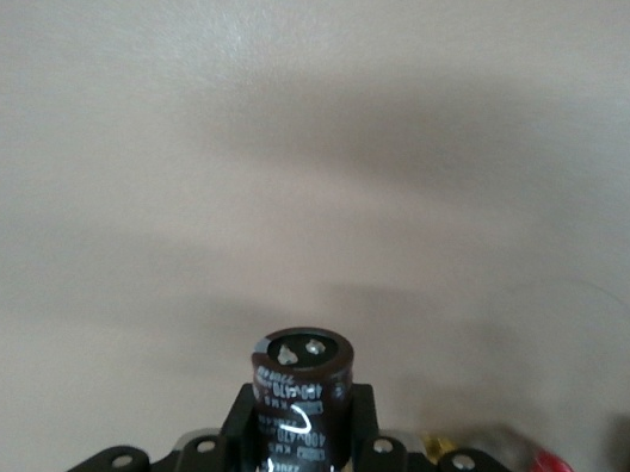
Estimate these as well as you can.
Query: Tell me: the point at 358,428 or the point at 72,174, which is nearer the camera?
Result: the point at 358,428
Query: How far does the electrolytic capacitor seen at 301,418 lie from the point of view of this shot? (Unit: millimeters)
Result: 127 mm
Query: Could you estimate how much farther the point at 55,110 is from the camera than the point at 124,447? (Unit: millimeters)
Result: 73 mm
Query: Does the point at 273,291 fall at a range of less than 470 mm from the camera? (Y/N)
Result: Y
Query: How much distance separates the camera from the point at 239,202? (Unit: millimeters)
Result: 195 mm
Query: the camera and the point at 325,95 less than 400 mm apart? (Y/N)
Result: Y
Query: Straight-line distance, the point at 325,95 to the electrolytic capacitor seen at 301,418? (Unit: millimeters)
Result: 118 mm
